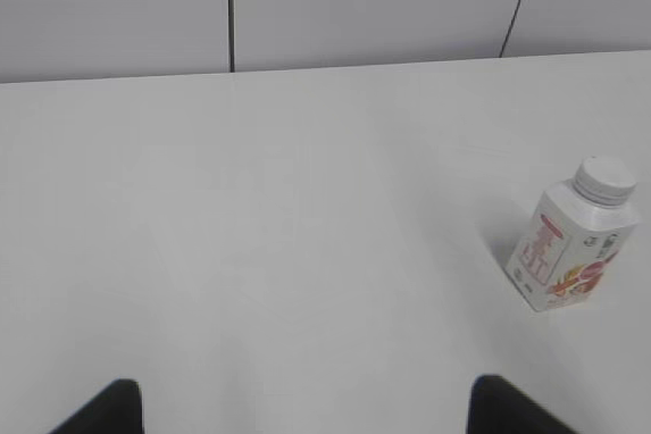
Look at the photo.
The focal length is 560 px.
**Question:** At the same range, which of the bottle near (584,218) or the cap near (604,181) would return more points to a depth camera?
[a] the bottle [b] the cap
**Answer:** [a] the bottle

**Question:** Suppose the left side of the image were blacked out. Would the cap near (604,181) be hidden?
[a] no [b] yes
**Answer:** [a] no

**Question:** From a fixed spot the same distance from both, which of the cap near (604,181) or the bottle near (584,218) would need more zoom to fill the frame?
[a] the cap [b] the bottle
**Answer:** [a] the cap

